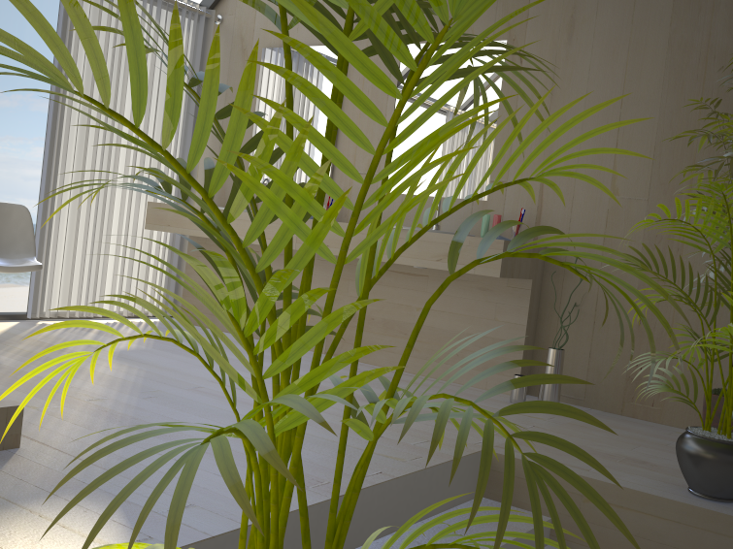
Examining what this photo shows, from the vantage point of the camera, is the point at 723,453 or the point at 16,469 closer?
the point at 16,469

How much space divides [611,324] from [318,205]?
3.65m

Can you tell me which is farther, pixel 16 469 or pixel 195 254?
pixel 195 254

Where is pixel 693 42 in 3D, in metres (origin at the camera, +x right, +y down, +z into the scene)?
(1.53, -1.09, 4.11)

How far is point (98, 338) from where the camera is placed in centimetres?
459

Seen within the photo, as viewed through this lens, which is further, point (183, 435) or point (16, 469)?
point (183, 435)

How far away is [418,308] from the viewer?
4.71 m

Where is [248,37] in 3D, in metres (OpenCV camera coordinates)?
(-0.78, -1.57, 5.61)

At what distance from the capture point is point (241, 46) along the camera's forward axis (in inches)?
222

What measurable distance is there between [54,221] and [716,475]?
3.68m

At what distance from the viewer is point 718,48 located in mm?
4050

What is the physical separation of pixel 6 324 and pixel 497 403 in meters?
2.69

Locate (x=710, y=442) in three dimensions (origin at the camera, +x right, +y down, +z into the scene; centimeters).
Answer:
(109, 53, 281)

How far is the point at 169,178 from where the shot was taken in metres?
0.95

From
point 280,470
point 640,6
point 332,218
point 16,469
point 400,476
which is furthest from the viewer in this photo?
point 640,6

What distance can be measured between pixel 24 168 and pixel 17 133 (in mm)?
609

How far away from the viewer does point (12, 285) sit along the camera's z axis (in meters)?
14.7

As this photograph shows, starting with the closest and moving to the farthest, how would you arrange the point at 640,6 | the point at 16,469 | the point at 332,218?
the point at 332,218 → the point at 16,469 → the point at 640,6

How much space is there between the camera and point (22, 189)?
48.1 ft

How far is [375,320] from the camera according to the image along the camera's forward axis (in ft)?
15.9

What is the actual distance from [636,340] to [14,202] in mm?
12850

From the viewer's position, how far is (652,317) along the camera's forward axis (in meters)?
4.18

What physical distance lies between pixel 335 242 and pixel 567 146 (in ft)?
11.1
